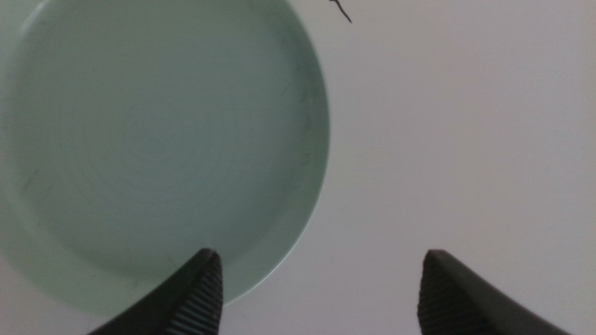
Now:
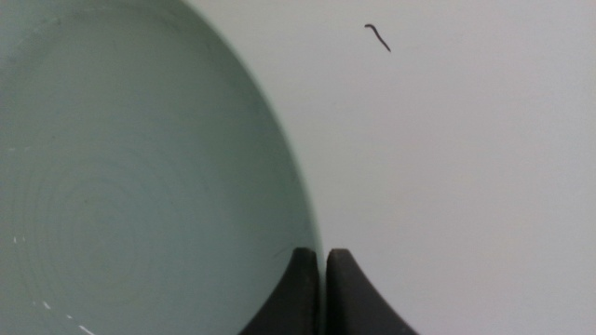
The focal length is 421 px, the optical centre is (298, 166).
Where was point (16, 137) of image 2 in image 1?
out of view
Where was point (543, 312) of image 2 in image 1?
[484, 261]
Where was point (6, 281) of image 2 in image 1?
out of view
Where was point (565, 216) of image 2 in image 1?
[502, 174]
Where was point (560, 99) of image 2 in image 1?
[496, 69]
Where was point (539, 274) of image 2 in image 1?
[480, 227]
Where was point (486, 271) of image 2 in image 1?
[434, 226]
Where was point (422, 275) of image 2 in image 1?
[377, 233]
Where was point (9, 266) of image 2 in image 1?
out of view
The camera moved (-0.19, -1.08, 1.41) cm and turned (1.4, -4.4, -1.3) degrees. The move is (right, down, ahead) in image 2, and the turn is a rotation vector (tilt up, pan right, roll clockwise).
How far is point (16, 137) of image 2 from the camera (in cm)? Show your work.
In image 1: out of view, so can't triangulate
Depth by eye ≈ 16.3 cm
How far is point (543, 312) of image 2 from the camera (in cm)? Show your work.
In image 1: (484, 261)
Lens distortion: small
With the camera's turn undone = (484, 261) rotated by (-1.4, 4.4, 1.3) degrees = (523, 281)
Disparity in y = 281 - 312 = -31 px
Pixels from centre = 281 - 166 = 115 px
Depth = (focal length * move down - pixels from centre * move ahead) / disparity = (421 * (-1.08) - 115 * 1.41) / (-31) = (-454.68 - 162.15) / (-31) = -616.83 / (-31) = 19.9 cm
